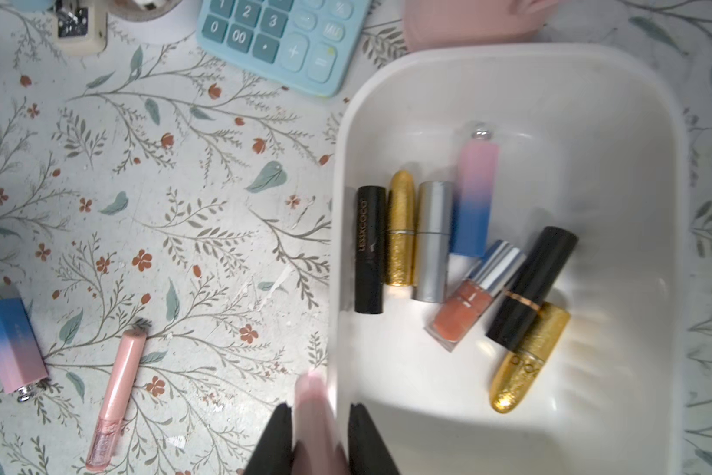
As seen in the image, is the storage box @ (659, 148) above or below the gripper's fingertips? above
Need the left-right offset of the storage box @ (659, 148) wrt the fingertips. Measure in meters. 0.17 meters right
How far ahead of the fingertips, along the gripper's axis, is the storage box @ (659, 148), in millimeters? 90 millimeters
